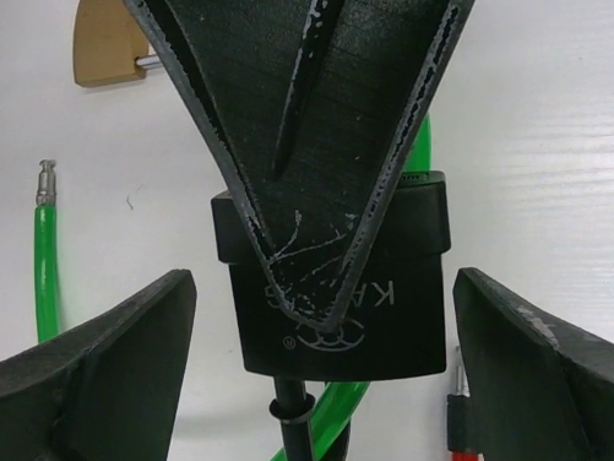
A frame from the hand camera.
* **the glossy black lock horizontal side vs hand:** right
